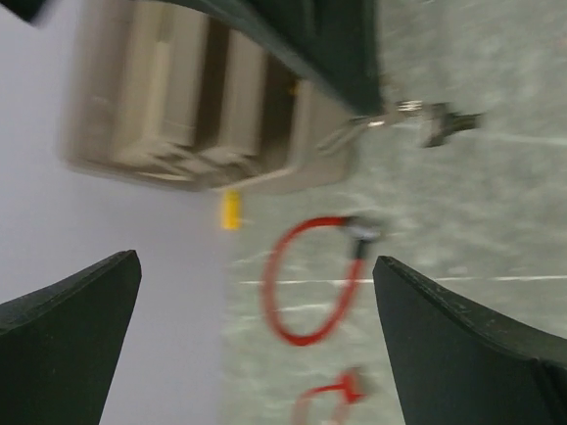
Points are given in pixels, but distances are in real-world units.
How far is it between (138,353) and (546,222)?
59.0 cm

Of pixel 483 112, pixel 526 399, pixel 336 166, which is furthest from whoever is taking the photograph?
pixel 336 166

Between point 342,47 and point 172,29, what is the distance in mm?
419

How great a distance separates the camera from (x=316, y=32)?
5.98 inches

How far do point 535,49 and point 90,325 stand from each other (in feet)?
1.500

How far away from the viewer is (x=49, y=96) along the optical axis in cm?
63.9

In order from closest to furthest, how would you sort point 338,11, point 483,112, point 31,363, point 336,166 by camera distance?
point 31,363 < point 338,11 < point 483,112 < point 336,166

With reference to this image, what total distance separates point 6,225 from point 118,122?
0.219 m

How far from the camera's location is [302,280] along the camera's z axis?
0.617 meters

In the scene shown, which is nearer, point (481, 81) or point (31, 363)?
point (31, 363)

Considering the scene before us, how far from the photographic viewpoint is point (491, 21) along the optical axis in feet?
1.472

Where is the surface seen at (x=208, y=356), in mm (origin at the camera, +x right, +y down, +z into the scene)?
(-133, 255, 739)

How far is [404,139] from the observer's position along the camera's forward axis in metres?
0.513

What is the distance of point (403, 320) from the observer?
0.118 metres

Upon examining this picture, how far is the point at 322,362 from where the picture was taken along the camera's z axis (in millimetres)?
557

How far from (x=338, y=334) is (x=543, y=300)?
0.247 meters

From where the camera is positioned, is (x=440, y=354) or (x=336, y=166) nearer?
(x=440, y=354)

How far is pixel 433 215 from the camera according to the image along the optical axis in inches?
18.31

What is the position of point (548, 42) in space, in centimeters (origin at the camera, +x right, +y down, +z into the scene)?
(24.8, -15.9, 39.9)

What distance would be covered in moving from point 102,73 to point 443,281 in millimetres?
588

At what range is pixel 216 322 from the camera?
75.9cm

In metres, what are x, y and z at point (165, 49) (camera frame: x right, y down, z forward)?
(-0.141, -0.196, 0.503)

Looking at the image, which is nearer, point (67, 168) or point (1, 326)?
point (1, 326)
